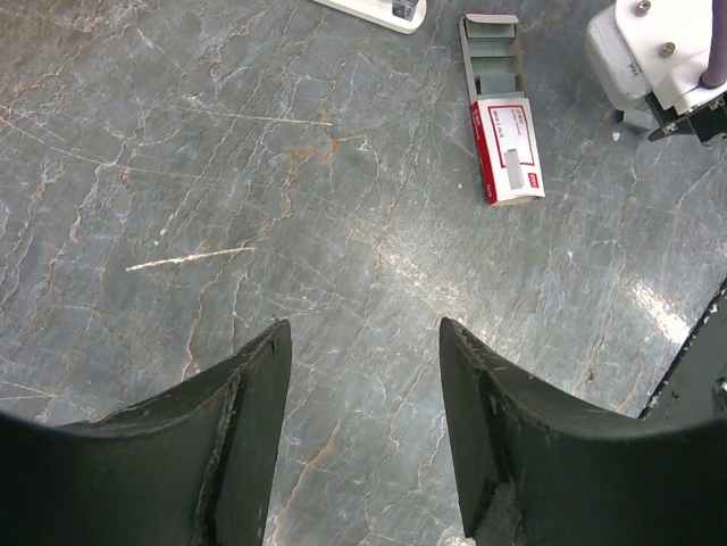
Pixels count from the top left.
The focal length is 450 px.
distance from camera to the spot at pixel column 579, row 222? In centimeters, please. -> 32.1 centimeters
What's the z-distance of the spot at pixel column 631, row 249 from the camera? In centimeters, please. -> 33.2 centimeters
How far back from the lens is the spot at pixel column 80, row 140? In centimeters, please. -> 23.7 centimeters
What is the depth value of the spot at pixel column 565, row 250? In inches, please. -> 12.5 inches
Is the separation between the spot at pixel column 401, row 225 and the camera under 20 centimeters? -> no
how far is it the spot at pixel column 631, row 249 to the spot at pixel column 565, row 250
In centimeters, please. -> 5.9 centimeters
